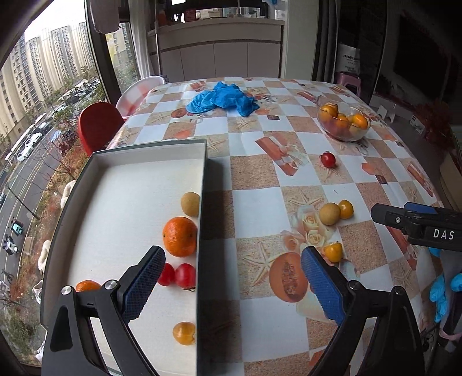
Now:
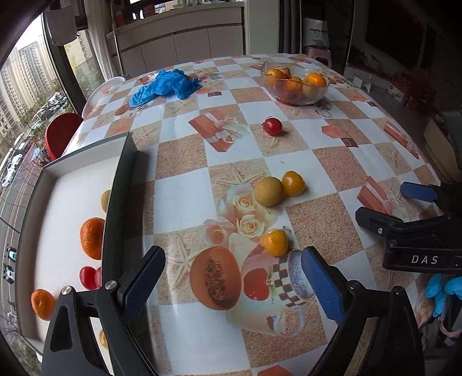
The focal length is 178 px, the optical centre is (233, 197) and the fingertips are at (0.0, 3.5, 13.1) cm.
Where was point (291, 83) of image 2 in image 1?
[343, 122]
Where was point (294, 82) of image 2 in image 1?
[345, 122]
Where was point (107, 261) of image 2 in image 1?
[199, 260]
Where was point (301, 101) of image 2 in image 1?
[347, 138]
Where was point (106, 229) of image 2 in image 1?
[200, 230]
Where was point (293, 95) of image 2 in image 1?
[341, 132]
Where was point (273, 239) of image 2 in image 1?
[334, 249]
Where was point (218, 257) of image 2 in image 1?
[292, 261]
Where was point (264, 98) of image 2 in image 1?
[315, 130]
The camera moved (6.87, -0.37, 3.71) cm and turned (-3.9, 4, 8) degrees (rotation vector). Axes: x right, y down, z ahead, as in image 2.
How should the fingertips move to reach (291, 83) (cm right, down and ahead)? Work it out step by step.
Match in image 1: (343, 122)
Lens distortion: too large to triangulate
Estimated depth ≈ 21.4 cm
Right of the camera ≈ 8.6 cm
Down from the camera ≈ -16.9 cm
From the fingertips = (right, down, depth) - fingertips = (8.6, -16.9, 21.4) - (0.0, 3.5, 13.1) = (8.6, -20.4, 8.3) cm
Between the fingers? no
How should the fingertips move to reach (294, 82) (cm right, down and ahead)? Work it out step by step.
Match in image 1: (345, 122)
Lens distortion: too large to triangulate
Estimated depth ≈ 21.1 cm
Right of the camera ≈ 9.0 cm
Down from the camera ≈ -16.9 cm
From the fingertips = (right, down, depth) - fingertips = (9.0, -16.9, 21.1) - (0.0, 3.5, 13.1) = (9.0, -20.4, 8.0) cm
Between the fingers? no
